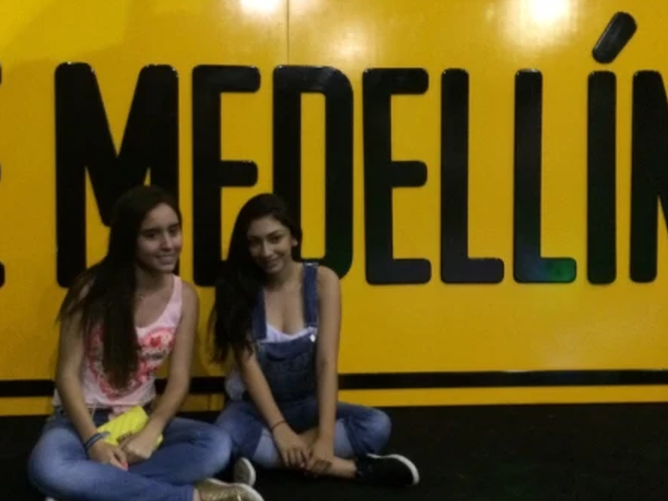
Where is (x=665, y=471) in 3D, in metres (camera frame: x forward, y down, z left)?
(2.53, 0.54, -0.81)

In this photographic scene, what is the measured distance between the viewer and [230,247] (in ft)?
8.37

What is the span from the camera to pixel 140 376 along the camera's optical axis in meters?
2.40

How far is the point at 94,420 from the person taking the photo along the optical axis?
2.34 meters

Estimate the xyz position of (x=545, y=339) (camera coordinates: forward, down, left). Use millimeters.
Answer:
(3160, 273, -646)

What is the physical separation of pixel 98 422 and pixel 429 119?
1379 mm

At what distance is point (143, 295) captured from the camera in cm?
243

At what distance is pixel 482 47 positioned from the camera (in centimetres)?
311

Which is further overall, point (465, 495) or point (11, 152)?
point (11, 152)

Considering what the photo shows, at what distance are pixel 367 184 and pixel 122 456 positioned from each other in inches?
48.3

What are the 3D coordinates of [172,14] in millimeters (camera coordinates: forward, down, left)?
(2933, -683, 468)

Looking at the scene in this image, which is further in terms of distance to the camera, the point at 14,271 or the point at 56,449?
the point at 14,271

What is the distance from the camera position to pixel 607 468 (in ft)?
8.31

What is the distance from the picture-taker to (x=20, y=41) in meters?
2.86

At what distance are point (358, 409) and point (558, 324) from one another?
0.87 m

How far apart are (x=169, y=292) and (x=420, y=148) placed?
101 cm

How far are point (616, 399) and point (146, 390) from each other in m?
1.54

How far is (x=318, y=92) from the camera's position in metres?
3.03

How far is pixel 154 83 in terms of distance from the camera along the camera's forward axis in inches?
115

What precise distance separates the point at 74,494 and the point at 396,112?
1554mm

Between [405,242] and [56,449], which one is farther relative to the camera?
[405,242]
